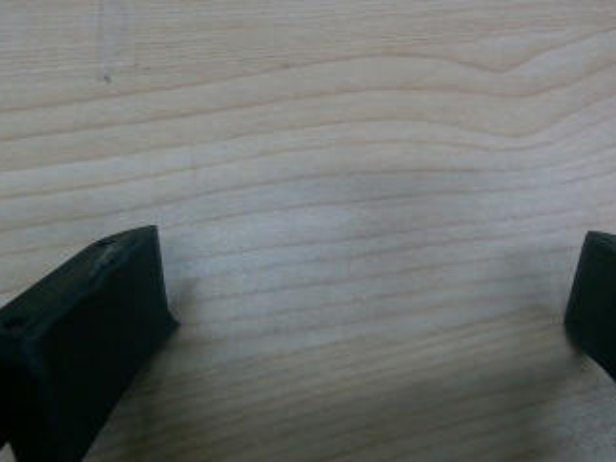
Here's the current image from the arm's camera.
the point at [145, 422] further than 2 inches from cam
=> Yes
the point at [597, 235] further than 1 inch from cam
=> Yes
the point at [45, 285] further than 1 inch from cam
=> Yes
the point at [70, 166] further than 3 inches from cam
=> Yes
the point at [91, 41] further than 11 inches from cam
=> No
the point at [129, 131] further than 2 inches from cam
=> Yes
